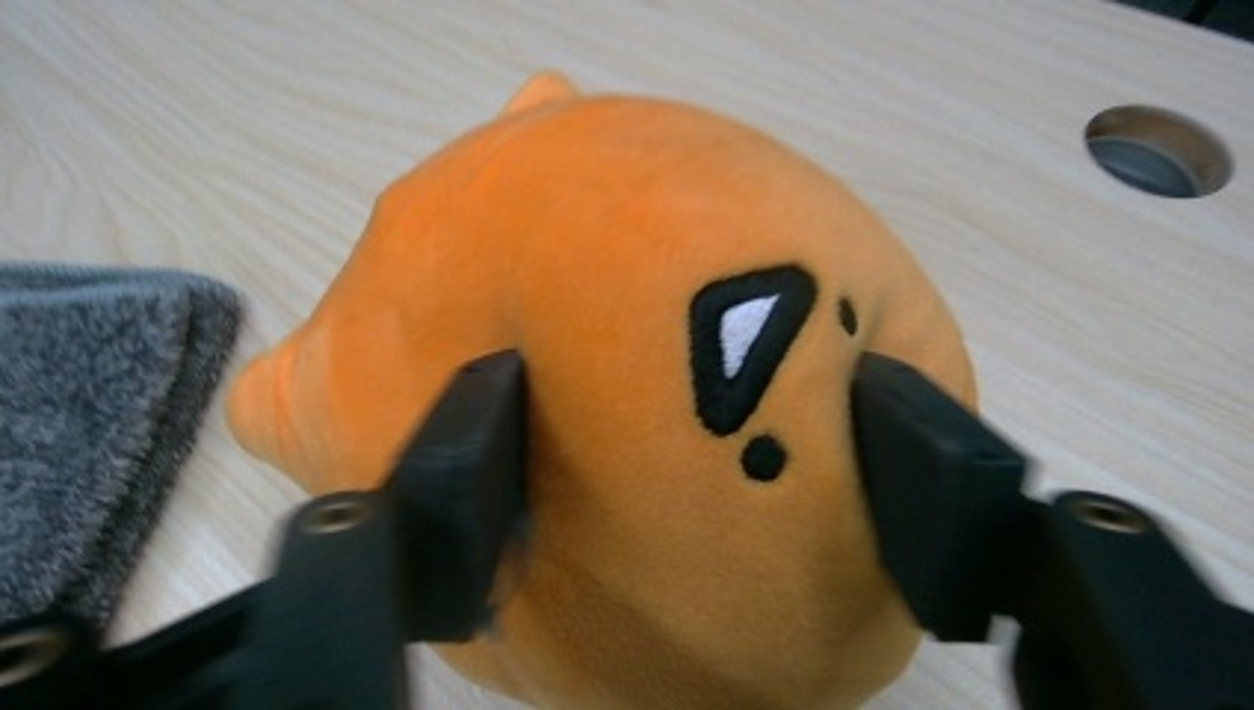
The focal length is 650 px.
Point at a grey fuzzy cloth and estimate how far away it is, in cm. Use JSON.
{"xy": [116, 332], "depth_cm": 19.2}
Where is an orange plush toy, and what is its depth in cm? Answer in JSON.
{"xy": [616, 238], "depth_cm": 8.7}
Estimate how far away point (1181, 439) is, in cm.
18.6
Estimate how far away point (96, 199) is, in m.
0.255
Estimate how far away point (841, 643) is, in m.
0.086
